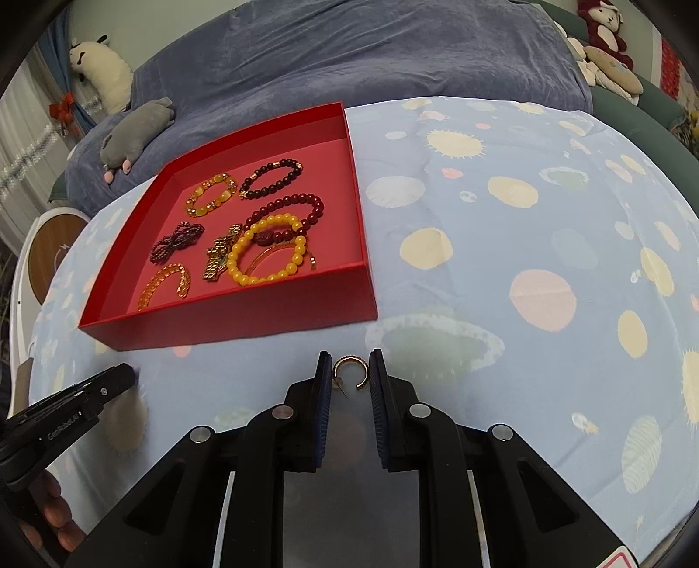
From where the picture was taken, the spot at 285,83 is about 720 mm away.
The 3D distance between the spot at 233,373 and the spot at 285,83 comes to 989 mm.
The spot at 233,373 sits 148 mm from the camera.
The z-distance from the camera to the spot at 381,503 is 97 mm.
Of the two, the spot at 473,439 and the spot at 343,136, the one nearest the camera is the spot at 473,439.
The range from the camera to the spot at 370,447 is 114 mm.
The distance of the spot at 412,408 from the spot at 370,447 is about 52 mm.
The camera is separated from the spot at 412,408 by 78 mm.
